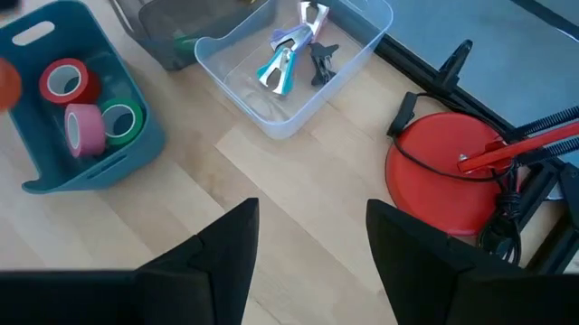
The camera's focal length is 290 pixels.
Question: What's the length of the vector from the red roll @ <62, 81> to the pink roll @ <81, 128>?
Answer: Approximately 4.2 in

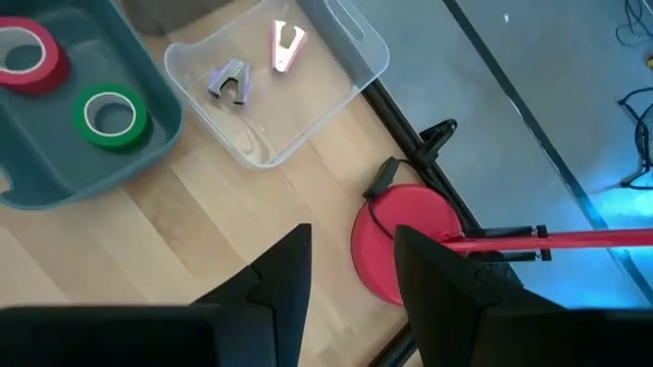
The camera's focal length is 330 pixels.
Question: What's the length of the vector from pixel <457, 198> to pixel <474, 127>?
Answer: Approximately 52.1 in

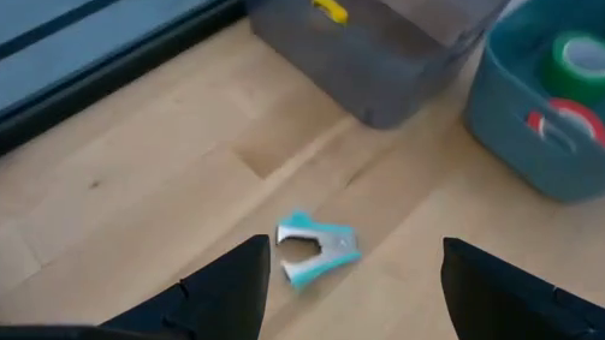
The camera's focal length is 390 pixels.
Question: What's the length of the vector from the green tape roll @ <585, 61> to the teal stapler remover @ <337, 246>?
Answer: Approximately 10.9 in

